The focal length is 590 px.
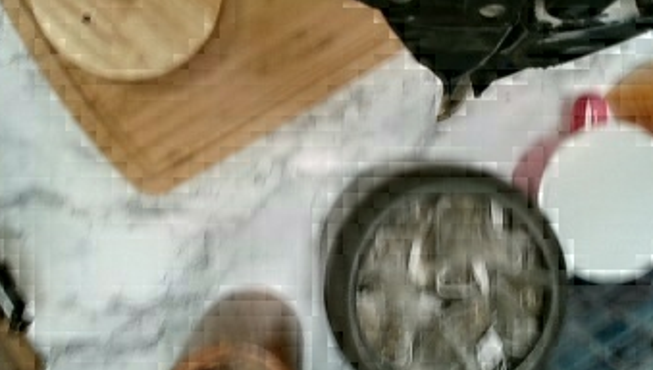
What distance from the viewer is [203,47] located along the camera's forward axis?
48.2 cm

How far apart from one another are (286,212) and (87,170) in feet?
0.54

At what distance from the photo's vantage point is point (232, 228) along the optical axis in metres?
0.51

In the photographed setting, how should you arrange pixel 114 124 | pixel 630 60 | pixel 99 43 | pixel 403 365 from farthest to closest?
1. pixel 630 60
2. pixel 114 124
3. pixel 99 43
4. pixel 403 365

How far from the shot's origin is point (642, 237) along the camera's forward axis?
16.99 inches

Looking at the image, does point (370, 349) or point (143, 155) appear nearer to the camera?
point (370, 349)

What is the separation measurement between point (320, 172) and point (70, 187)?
0.21 meters

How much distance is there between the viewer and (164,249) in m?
0.51

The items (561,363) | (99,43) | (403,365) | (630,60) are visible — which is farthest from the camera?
(630,60)

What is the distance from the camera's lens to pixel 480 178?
375 mm

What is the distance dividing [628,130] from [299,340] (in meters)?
0.30

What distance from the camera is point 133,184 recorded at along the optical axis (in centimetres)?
48.6

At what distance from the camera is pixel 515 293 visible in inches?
14.79

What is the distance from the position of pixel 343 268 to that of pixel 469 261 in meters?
0.08

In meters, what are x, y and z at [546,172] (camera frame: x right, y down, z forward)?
(0.161, -0.009, 0.428)

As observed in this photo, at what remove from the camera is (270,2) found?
1.585 ft

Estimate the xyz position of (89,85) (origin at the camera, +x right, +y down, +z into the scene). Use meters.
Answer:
(-0.186, -0.078, 0.481)

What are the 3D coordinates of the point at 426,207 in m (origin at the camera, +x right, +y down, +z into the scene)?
(0.063, 0.014, 0.371)

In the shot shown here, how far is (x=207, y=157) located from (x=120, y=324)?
161mm

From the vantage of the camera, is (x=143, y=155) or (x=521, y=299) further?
(x=143, y=155)

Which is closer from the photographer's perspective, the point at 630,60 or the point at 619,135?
the point at 619,135

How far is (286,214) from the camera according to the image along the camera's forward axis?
508mm

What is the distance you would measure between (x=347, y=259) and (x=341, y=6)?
0.23 metres
